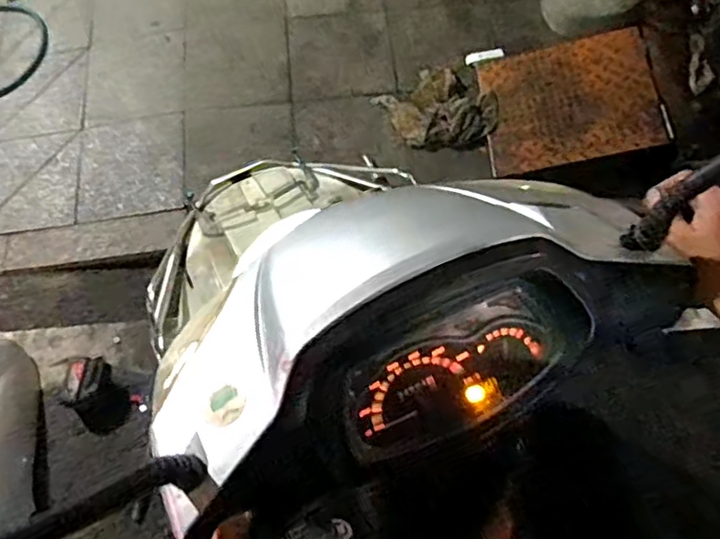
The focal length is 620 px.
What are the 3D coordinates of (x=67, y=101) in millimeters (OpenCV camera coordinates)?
(-815, -469, 1732)

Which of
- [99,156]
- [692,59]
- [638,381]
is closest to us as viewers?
[638,381]

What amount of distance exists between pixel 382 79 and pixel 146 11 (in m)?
0.726

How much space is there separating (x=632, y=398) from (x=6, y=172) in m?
1.625

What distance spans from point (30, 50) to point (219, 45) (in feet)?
1.907

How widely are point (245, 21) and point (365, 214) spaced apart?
57.24 inches

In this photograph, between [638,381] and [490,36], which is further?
[490,36]

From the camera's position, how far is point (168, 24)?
1.764 m

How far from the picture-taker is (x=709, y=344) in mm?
648

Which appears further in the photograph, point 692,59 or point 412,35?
point 412,35

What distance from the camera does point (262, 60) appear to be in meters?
1.708

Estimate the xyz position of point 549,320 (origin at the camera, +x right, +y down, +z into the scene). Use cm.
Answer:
(14.3, 3.9, 46.8)

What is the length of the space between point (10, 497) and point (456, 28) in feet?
5.277

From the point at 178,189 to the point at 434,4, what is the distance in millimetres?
879

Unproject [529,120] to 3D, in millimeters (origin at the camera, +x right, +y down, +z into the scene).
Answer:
(429, -377, 1568)

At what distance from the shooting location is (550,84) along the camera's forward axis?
1.562 meters

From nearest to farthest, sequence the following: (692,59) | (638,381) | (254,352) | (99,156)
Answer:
(254,352) → (638,381) → (692,59) → (99,156)

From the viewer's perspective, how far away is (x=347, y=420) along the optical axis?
0.434m

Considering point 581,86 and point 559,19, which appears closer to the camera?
point 581,86

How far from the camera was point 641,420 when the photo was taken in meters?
0.715

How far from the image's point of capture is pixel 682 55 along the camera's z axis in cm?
150.6

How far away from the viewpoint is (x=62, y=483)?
135.3cm

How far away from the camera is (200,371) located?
45.8 centimetres
